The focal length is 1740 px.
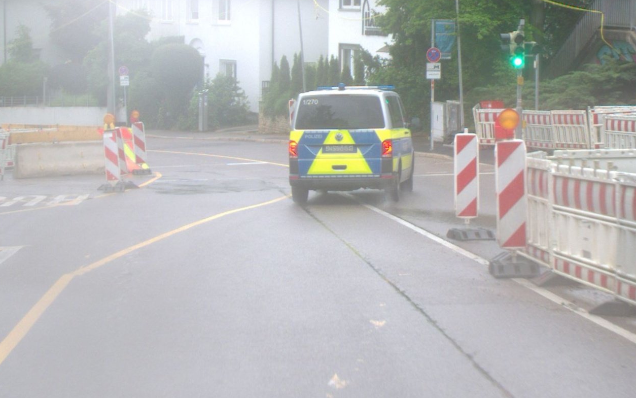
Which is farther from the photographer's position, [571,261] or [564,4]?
[564,4]

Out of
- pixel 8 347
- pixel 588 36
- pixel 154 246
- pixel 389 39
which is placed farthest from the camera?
pixel 389 39

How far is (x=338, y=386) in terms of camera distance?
10189 mm

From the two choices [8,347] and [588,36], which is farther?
[588,36]

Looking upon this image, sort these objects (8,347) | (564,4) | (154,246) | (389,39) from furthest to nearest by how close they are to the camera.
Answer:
(389,39)
(564,4)
(154,246)
(8,347)

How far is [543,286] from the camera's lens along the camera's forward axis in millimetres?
15700

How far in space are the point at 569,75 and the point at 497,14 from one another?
10.0 ft

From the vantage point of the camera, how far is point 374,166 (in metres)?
28.5

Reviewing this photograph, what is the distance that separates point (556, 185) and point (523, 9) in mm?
34676

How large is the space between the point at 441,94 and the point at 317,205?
2957 centimetres

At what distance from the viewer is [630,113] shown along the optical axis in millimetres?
39566

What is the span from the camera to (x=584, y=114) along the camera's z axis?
43.3 metres

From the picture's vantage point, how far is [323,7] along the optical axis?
76783mm

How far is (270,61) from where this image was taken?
7602 cm

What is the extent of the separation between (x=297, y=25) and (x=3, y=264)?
193 feet

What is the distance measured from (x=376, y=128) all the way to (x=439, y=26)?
22.1 metres

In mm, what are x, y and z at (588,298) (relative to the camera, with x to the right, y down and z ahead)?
(2265, 827, 14688)

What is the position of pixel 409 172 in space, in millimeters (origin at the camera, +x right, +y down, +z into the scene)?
(1520, -441, 28983)

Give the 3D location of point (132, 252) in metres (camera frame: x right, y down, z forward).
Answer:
(-2.09, 0.59, 19.53)

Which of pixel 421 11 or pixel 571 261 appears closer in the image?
pixel 571 261

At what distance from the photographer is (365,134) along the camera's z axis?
28.6 meters

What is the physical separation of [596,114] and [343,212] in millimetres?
17337

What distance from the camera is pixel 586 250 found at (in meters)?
15.2
